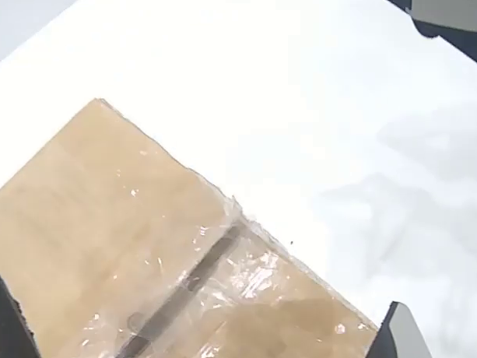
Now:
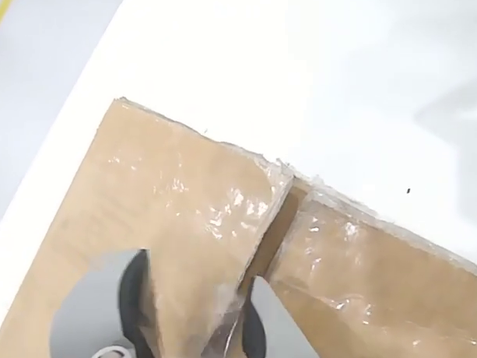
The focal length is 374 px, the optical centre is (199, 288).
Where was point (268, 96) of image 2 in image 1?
[199, 138]
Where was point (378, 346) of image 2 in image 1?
[278, 345]
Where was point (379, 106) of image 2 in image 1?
[283, 176]
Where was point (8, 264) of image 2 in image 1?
out of view
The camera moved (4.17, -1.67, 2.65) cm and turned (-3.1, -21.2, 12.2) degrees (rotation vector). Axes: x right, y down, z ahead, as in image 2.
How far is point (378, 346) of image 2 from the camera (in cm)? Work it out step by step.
In image 1: (278, 345)
Lens distortion: small
Corrected for the turn = (278, 345) rotated by (3.1, 21.2, -12.2) degrees = (452, 295)
Parallax in x = 452 − 378 = 74 px
Pixels from centre = 452 − 199 = 253 px
Depth = (focal length × move right − pixels from centre × move ahead) ÷ parallax = (374 × 4.17 − 253 × 2.65) ÷ 74 = (1559.58 − 670.45) ÷ 74 = 889.13 ÷ 74 = 12.0 cm
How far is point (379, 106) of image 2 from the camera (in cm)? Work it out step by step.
In image 1: (283, 176)
Lens distortion: too large to triangulate
Depth by eye ≈ 29.1 cm
